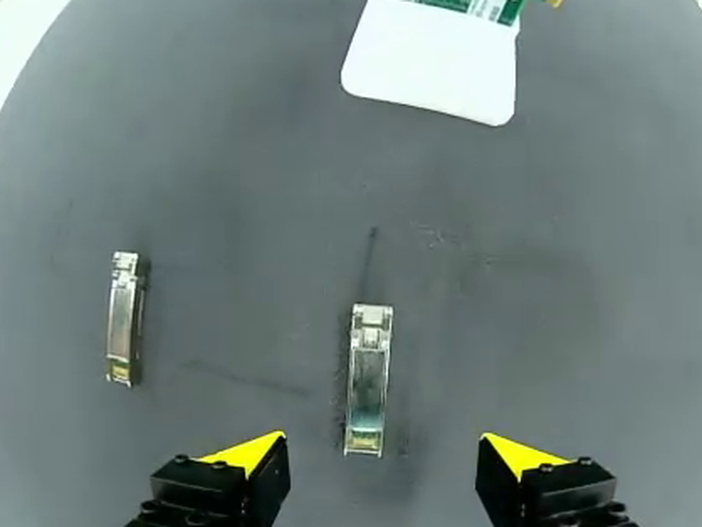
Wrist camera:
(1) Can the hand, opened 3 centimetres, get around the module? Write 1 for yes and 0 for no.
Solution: 1
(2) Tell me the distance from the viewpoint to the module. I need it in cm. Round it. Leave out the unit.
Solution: 13
